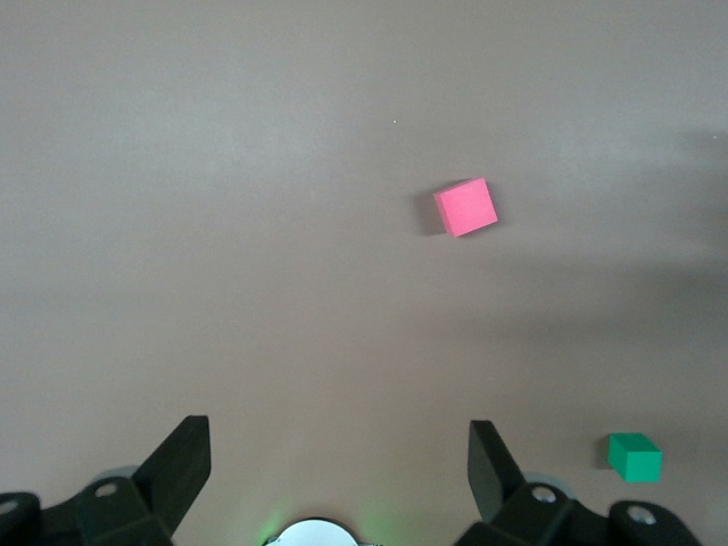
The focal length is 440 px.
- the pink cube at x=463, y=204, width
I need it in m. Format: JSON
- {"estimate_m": 0.064}
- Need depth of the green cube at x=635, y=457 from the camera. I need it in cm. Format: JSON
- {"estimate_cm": 63.3}
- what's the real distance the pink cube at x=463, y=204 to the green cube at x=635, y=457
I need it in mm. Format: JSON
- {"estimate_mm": 449}
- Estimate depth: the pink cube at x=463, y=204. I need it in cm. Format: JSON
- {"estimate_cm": 56.2}
